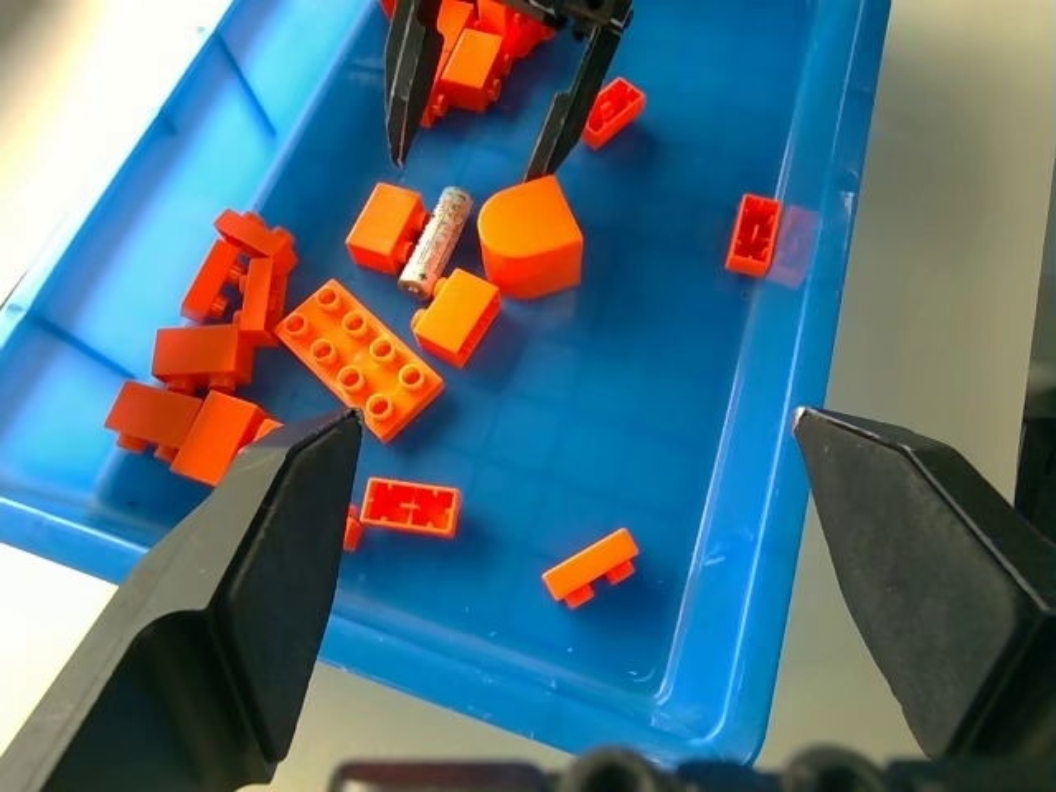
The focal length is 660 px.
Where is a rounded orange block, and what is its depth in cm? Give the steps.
Pixel: (530, 231)
Opposite edges: (512, 186), (547, 295)
Size in pixels = √((547 - 512)² + (295 - 186)²) = 114 px
Physical size ≈ 4.0 cm
Depth = focal length · physical size / size in pixels = 660 · 4.0 / 114 = 23.2 cm
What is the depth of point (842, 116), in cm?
20.0
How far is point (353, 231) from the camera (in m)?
0.237
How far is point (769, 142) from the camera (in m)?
0.263
